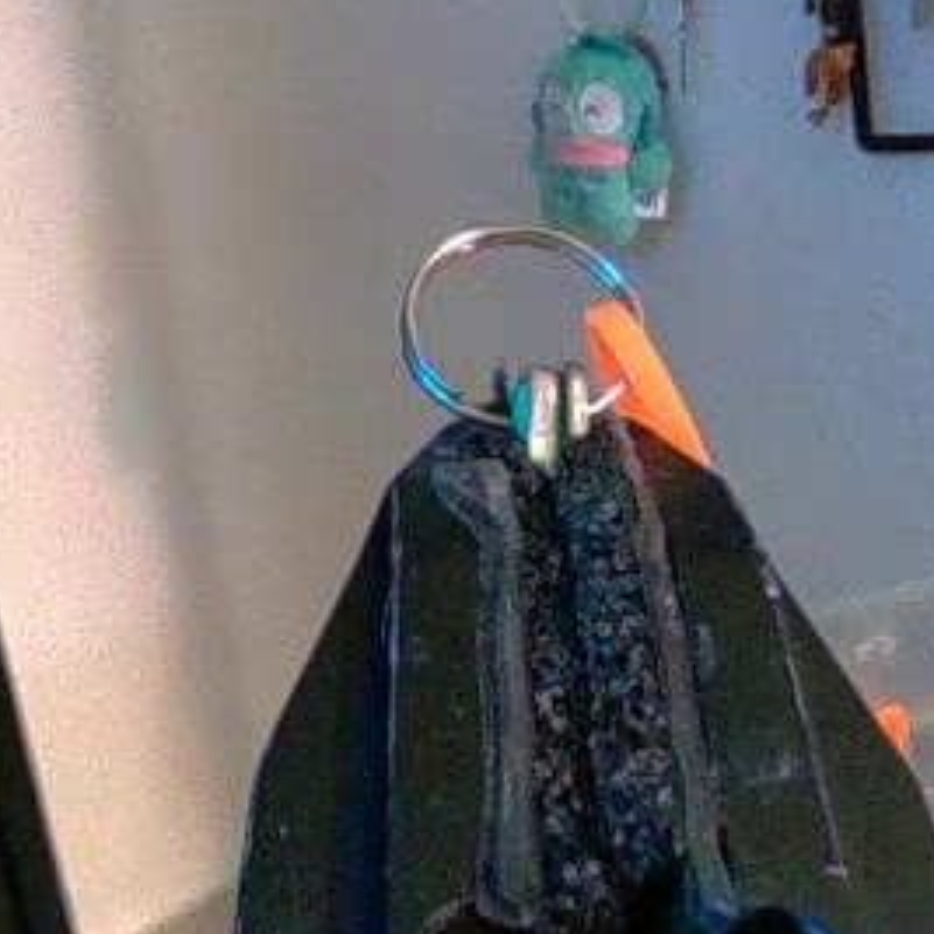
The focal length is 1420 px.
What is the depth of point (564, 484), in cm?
9.2
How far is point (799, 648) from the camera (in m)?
0.08
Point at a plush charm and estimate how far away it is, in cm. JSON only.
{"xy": [596, 110], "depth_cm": 71.6}
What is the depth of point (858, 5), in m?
0.59
